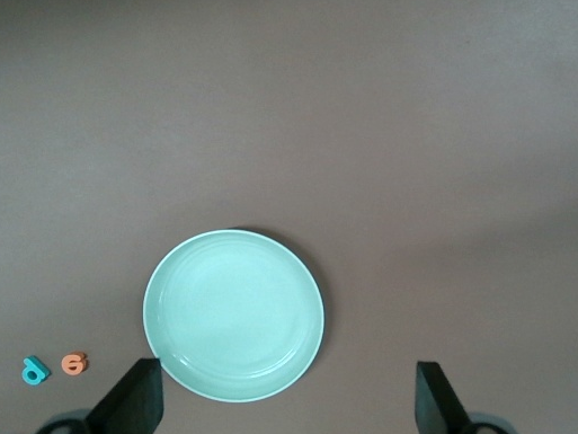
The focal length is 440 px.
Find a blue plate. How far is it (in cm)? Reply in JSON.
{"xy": [234, 309], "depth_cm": 49.8}
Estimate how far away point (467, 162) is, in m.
0.474
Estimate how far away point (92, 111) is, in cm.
47.4
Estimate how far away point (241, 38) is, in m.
0.460
